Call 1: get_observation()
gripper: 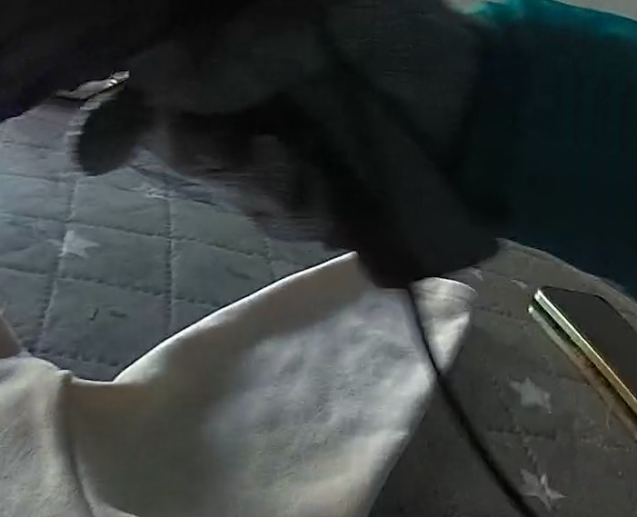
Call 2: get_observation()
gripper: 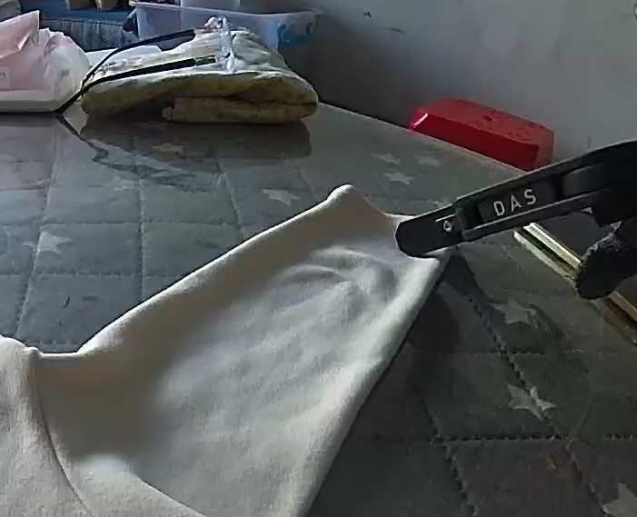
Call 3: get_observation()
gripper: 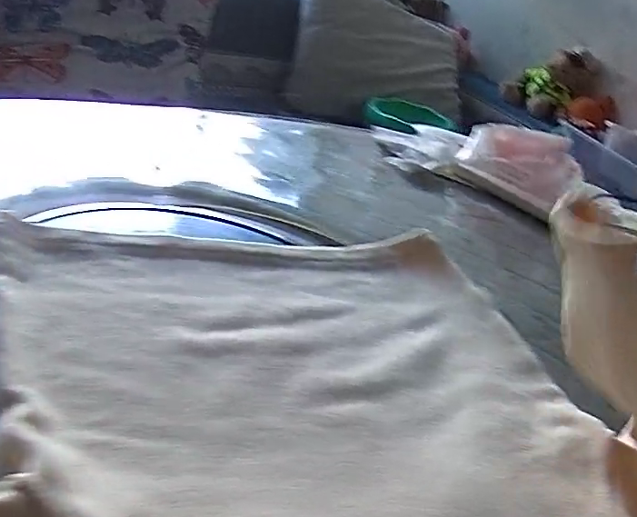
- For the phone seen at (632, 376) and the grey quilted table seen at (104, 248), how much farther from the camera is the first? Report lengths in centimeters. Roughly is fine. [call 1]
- 5 cm
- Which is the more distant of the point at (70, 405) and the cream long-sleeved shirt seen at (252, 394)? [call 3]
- The cream long-sleeved shirt seen at (252, 394)
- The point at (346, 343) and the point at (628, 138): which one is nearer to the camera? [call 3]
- The point at (346, 343)
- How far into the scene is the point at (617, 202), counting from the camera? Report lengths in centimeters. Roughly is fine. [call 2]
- 24 cm
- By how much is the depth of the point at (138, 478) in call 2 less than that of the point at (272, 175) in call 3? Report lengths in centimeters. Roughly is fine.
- 34 cm
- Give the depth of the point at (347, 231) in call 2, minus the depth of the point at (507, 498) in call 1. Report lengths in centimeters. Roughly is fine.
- 10 cm
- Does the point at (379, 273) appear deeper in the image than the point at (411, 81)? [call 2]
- No
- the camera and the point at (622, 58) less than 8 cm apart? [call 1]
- No
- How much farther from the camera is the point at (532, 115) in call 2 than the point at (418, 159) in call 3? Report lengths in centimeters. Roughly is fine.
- 91 cm
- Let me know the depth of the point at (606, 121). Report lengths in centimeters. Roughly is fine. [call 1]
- 20 cm
